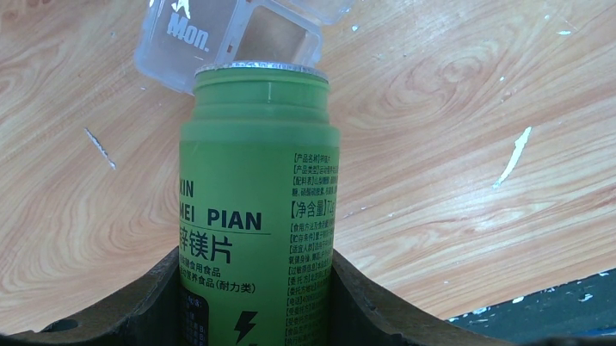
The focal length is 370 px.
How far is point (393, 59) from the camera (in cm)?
15.0
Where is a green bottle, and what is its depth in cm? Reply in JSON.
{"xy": [259, 145], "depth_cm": 9.3}
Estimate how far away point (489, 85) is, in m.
0.156
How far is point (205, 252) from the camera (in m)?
0.102
